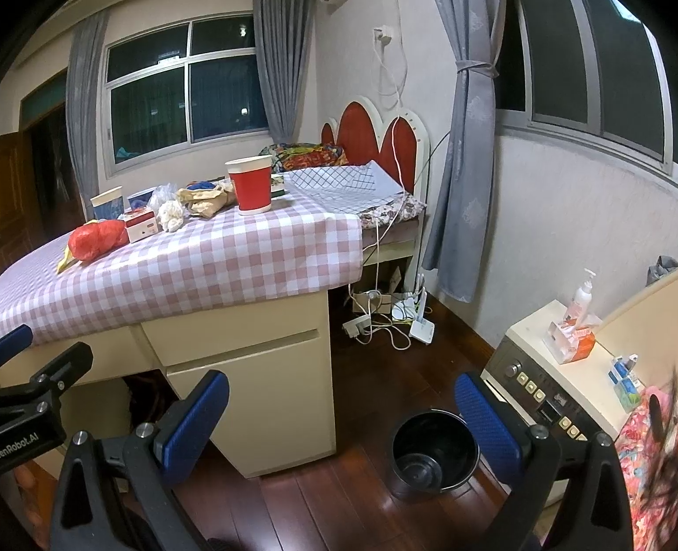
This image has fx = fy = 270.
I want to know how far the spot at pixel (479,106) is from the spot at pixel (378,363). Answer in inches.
41.8 inches
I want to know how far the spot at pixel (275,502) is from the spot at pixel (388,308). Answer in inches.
40.3 inches
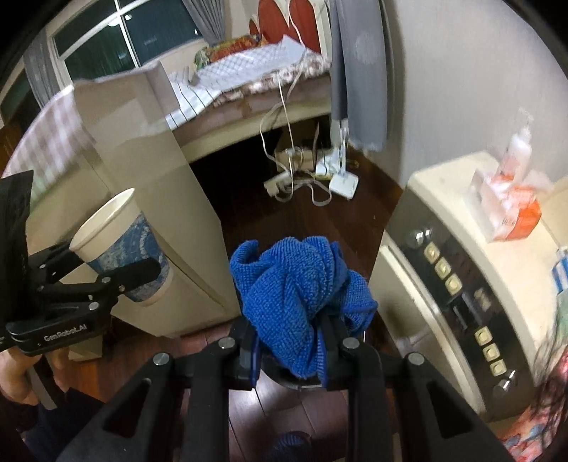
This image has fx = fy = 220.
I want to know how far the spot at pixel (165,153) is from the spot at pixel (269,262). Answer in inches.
22.6 inches
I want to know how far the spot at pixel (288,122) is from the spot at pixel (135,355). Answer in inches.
47.7 inches
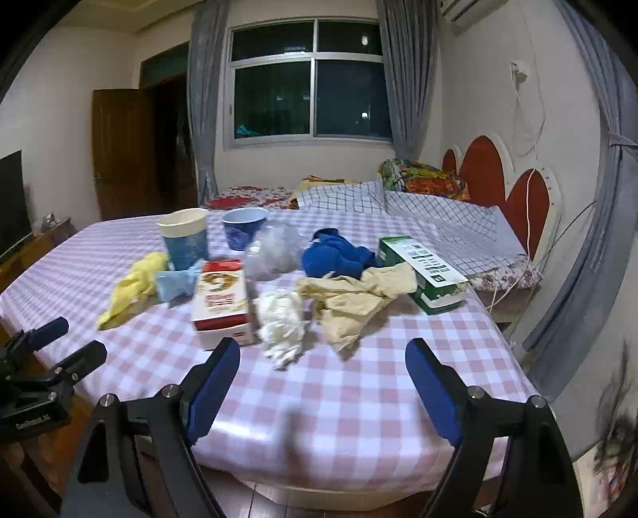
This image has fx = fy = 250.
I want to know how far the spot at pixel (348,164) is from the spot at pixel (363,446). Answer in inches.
91.6 inches
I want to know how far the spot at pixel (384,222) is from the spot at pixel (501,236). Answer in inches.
35.7 inches
